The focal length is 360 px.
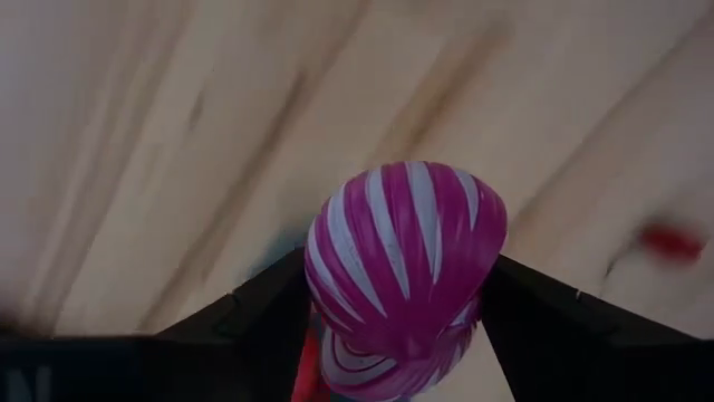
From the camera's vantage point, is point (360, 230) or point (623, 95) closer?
point (360, 230)

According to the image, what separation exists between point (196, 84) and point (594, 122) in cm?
21.3

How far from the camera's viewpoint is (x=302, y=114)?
19.5 cm

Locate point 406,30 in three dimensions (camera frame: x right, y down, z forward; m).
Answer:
(0.023, -0.086, 0.178)

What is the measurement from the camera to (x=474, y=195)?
0.08m

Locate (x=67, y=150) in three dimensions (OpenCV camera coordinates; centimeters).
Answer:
(-16.7, -3.1, 20.4)

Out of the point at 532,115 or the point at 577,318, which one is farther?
the point at 532,115

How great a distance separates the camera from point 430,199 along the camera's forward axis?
0.264 ft

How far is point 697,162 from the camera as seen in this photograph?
20.1cm

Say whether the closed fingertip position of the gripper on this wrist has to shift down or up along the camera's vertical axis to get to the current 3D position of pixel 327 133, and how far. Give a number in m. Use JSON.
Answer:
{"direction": "up", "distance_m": 0.058}

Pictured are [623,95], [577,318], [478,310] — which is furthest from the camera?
[623,95]

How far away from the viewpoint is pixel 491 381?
0.27 meters

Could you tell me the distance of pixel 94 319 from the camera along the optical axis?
251 millimetres

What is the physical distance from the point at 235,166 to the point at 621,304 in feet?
0.87

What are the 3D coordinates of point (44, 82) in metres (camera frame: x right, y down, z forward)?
(-0.168, -0.065, 0.190)

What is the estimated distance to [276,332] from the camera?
0.07 m

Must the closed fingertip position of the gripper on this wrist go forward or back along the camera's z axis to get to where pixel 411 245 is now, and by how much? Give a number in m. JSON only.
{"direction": "back", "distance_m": 0.031}

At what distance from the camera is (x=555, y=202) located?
0.21 m

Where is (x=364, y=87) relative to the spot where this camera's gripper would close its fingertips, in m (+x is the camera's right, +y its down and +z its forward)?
(-0.008, -0.080, 0.079)

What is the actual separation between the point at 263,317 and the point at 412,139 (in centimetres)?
15.2

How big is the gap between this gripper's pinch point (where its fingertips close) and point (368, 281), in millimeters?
31

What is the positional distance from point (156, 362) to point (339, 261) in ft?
0.15

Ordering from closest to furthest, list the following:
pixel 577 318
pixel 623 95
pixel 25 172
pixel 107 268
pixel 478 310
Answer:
1. pixel 577 318
2. pixel 478 310
3. pixel 623 95
4. pixel 25 172
5. pixel 107 268

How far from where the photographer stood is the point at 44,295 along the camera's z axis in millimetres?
244

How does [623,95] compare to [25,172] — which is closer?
[623,95]

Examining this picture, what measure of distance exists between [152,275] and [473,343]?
8.84 inches

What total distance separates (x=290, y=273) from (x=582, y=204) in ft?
0.64
